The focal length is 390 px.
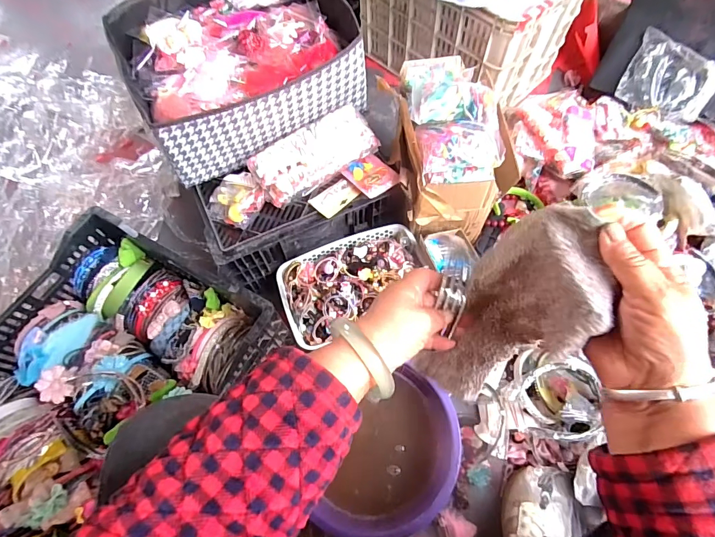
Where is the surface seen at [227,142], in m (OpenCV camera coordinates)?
(-0.231, -0.224, 0.696)

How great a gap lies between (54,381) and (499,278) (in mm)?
703

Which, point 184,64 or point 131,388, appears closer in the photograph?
point 131,388

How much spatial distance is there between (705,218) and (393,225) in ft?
2.072

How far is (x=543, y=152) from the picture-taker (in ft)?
3.053

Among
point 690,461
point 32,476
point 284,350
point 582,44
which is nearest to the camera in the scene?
point 690,461

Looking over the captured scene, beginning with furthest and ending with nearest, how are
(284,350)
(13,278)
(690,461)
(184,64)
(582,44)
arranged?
(582,44), (13,278), (184,64), (284,350), (690,461)

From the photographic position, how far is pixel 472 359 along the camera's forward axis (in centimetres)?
45.9

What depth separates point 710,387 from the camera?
238mm

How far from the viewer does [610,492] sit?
0.862ft

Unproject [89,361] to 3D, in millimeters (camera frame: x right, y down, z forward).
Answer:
(-450, 156, 656)

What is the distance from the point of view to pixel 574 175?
35.93 inches

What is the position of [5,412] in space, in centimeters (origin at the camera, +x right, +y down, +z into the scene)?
(-56.4, 23.0, 62.7)

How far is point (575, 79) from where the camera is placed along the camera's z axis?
116.3 centimetres

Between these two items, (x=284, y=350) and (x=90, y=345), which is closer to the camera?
(x=284, y=350)

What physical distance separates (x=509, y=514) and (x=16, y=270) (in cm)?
105.7

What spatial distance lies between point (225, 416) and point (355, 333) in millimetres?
111

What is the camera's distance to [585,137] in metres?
0.938

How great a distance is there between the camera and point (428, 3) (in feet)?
3.046

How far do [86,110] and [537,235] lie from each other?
109.1cm

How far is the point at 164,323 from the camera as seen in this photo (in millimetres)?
684

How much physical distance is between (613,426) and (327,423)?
0.640 ft
